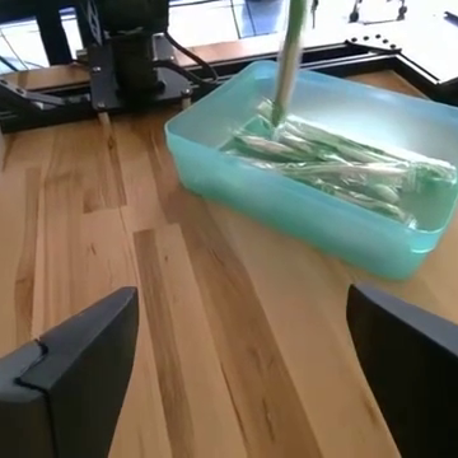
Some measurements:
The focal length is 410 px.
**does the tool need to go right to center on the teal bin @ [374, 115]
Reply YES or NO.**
YES.

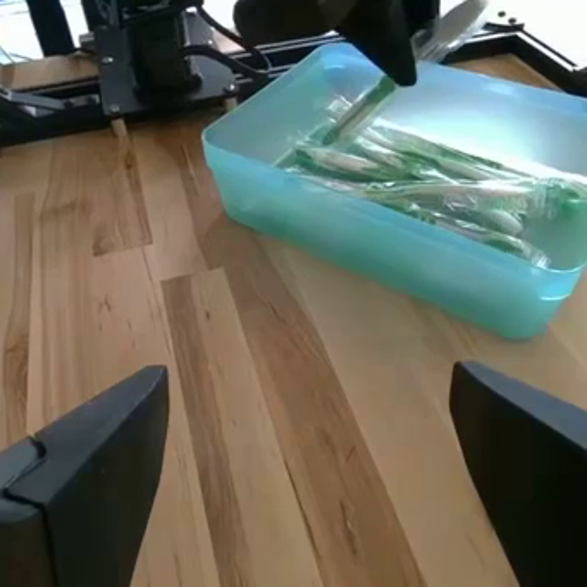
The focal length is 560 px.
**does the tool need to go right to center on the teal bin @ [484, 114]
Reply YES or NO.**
YES.

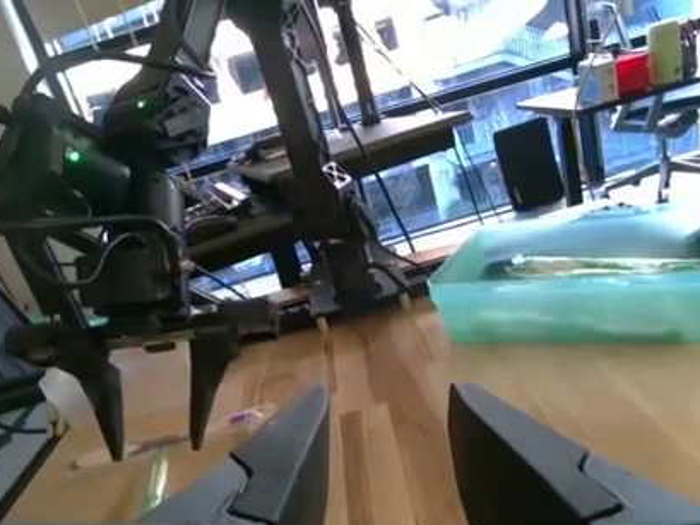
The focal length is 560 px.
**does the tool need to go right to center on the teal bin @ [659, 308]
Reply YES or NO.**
YES.

